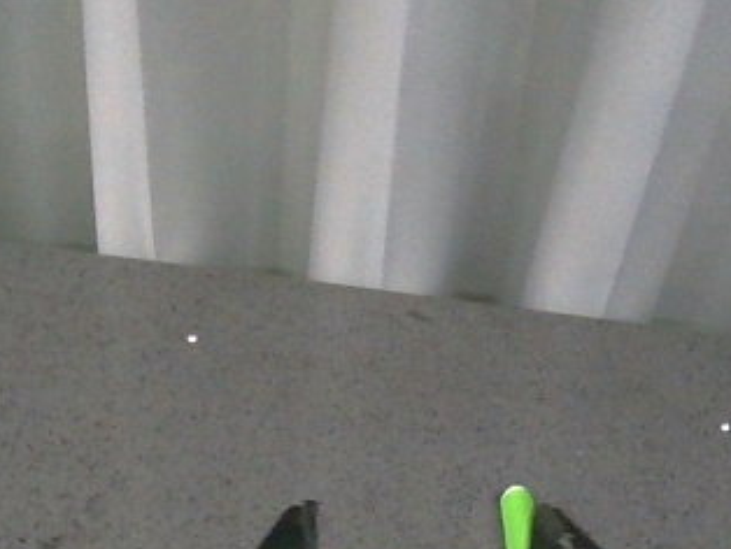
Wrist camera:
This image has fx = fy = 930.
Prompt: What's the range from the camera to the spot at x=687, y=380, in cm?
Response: 57.5 centimetres

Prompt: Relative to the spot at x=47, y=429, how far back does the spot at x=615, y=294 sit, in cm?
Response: 14.2 centimetres

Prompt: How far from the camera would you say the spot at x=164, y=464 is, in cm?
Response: 45.5 centimetres

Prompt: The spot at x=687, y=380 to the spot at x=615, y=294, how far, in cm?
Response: 7.2 centimetres

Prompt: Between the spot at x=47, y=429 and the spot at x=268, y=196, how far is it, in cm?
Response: 24.2 centimetres

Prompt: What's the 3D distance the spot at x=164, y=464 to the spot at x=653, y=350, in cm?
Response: 32.2 centimetres

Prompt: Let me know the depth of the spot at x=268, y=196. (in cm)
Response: 64.5 centimetres

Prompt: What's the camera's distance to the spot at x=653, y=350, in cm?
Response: 59.9 centimetres

